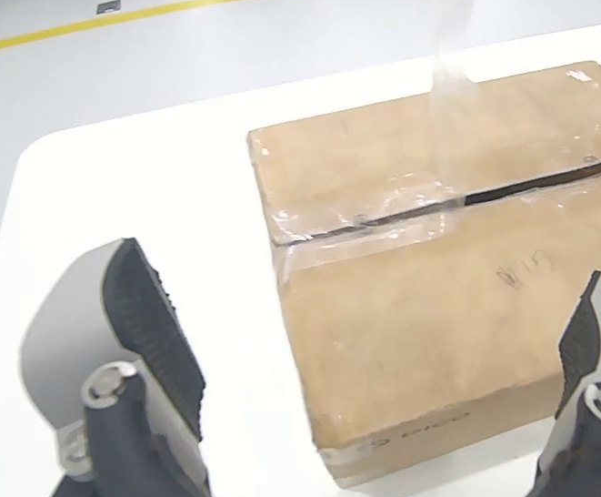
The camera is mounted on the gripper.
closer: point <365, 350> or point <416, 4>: Point <365, 350>.
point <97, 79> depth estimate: 1.91 meters.
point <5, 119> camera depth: 1.81 meters.
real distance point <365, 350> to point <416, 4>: 2.22 meters.
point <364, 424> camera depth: 0.21 meters.
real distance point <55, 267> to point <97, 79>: 1.67 meters.
